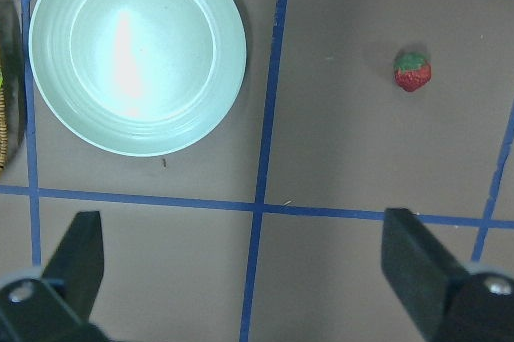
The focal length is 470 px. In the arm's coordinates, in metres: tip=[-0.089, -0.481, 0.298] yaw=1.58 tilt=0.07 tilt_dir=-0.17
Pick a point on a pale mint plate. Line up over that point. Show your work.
Pale mint plate: at (138, 46)
Going straight down, the gripper lands at: (230, 64)
Error right in the image ~ -0.087 m
Error up in the image ~ 0.016 m
Image right, in the arm's axes = (cos(yaw), sin(yaw)) = (cos(1.58), sin(1.58)) = (-0.009, 1.000)
Image up, in the arm's axes = (-sin(yaw), cos(yaw)) = (-1.000, -0.009)
Move = error right * image right + error up * image up = -0.087 * (-0.009, 1.000) + 0.016 * (-1.000, -0.009) = (-0.015, -0.087) m
Goal = tip + move = (-0.089, -0.481) + (-0.015, -0.087) = (-0.104, -0.568) m
Length of the move = sqrt((-0.015)**2 + (-0.087)**2) = 0.088 m
Lined up before moving (within 0.02 m)? 0.088 >= 0.02, so no
